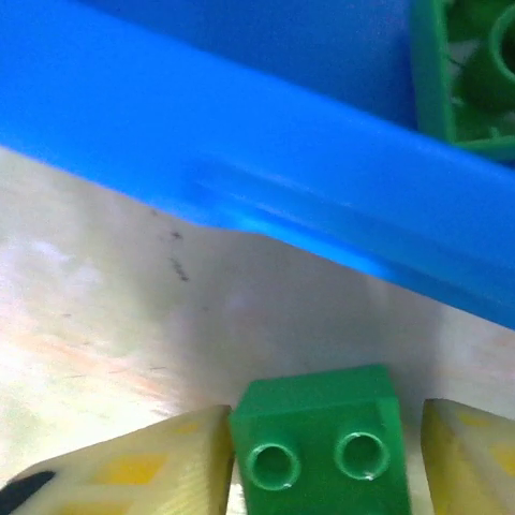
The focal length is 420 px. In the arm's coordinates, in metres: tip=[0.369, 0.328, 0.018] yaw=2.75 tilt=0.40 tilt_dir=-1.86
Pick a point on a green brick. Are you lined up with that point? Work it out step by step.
Green brick: at (318, 452)
Spot straight below the gripper: (328, 421)
Error right in the picture ≈ -0.001 m
Error up in the picture ≈ 0.002 m
Picture right, in the arm's axes = (cos(yaw), sin(yaw)) = (cos(2.75), sin(2.75)) = (-0.924, 0.382)
Picture up, in the arm's axes = (-sin(yaw), cos(yaw)) = (-0.382, -0.924)
Move = error right × picture right + error up × picture up = -0.001 × (-0.924, 0.382) + 0.002 × (-0.382, -0.924) = (0.000, -0.002) m
Target = tip + move = (0.369, 0.328) + (0.000, -0.002) = (0.369, 0.326) m
Length of the move = √(0.000² + (-0.002)²) = 0.002 m
Lined up (within 0.02 m)? 0.002 < 0.02, so yes
